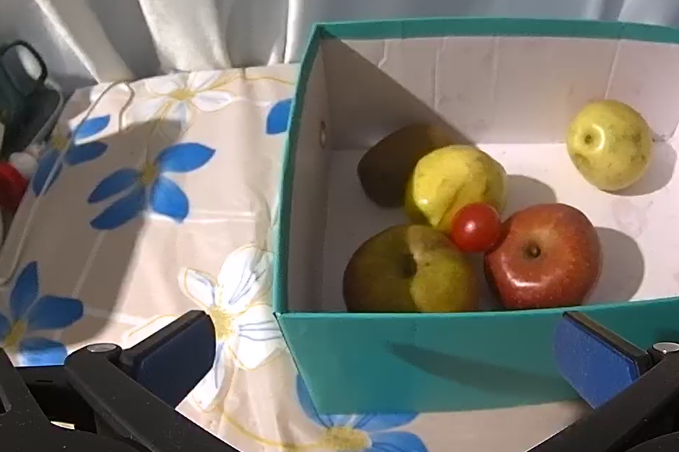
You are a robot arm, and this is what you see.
**Question:** Assuming x increases rightward, does the red apple have a smaller x-coordinate than the image's centre pixel?
**Answer:** No

**Question:** Looking at this photo's reflection in a mirror, which side of the picture is the cherry tomato at column 473, row 232 on, right or left?
**Answer:** Left

**Question:** Should the camera swing right or left to carry the red apple away from the centre of the view?
**Answer:** Left

**Question:** Tapping the cherry tomato at column 473, row 232 on its left edge sends it which way, away from the centre or toward the centre of the image?
**Answer:** Away from the centre

